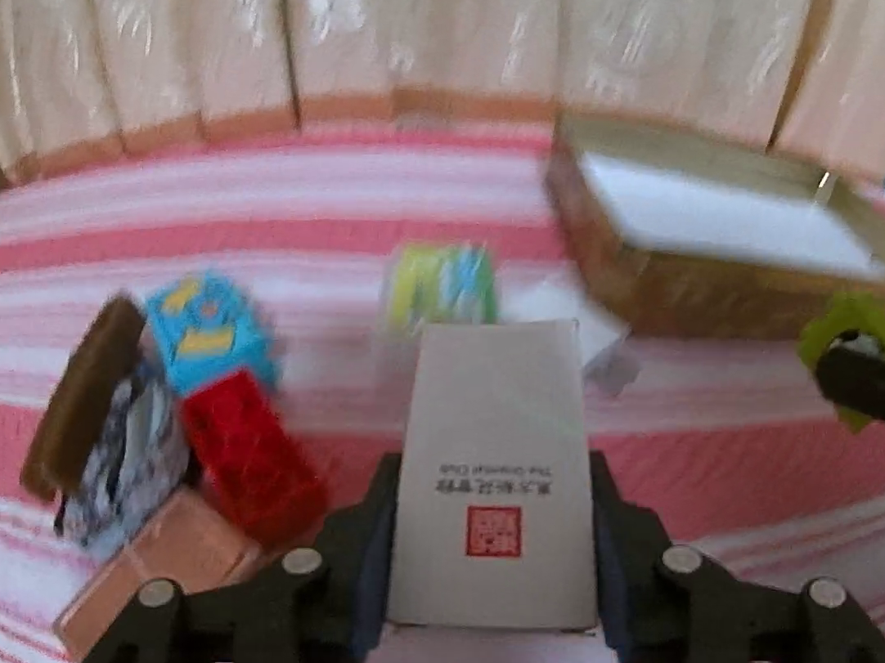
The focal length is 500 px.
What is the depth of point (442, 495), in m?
0.098
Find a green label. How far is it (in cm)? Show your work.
Location: (442, 288)
Edges: (385, 293), (495, 280)
Size in the image = √((495 - 385)² + (293 - 280)²) = 111 px
Actual size ≈ 5.0 cm
Distance = focal length · actual size / size in the image = 500 · 5.0 / 111 = 22.5 cm
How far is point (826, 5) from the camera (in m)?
0.354
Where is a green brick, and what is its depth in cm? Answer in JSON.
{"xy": [863, 317], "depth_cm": 13.1}
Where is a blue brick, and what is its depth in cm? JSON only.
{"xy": [208, 333], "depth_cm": 17.5}
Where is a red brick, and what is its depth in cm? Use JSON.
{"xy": [249, 464], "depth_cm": 14.6}
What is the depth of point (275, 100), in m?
0.386
